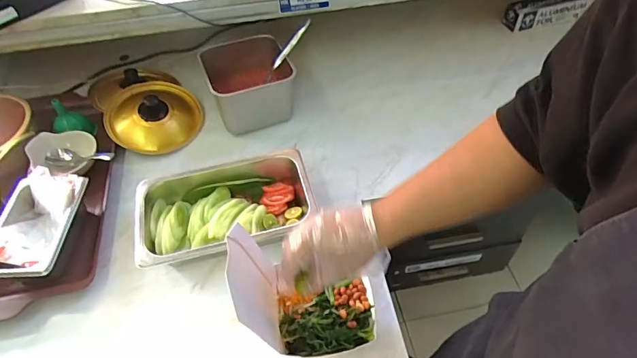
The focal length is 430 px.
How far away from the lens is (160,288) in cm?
61.7

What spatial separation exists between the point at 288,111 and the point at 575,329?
640 millimetres

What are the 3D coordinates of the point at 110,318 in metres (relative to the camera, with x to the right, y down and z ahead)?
(-0.292, 0.196, 0.598)

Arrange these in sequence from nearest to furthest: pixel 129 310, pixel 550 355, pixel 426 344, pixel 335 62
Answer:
pixel 550 355, pixel 129 310, pixel 335 62, pixel 426 344

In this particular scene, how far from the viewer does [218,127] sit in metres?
0.81

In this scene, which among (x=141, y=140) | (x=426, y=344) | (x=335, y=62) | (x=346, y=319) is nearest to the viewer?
(x=346, y=319)

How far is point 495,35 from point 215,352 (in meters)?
0.90

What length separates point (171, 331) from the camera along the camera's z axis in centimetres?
58.0

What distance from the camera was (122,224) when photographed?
0.69m

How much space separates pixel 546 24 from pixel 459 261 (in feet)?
2.00

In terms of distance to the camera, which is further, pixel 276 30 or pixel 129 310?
pixel 276 30

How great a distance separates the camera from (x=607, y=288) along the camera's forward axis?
222 millimetres

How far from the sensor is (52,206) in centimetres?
63.4

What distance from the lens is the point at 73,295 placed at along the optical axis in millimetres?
612

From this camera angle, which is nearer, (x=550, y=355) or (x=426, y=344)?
(x=550, y=355)

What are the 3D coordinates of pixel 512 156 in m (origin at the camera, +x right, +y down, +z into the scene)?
(0.189, -0.022, 0.414)

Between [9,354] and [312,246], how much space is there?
0.44 metres

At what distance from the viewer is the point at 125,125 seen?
790 mm

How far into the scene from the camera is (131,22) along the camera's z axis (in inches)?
28.81

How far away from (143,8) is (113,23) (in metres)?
0.06

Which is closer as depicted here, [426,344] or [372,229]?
[372,229]

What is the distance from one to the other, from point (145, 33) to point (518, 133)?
2.116 feet

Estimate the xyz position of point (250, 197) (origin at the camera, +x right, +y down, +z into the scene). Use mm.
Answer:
(-113, 31, 706)
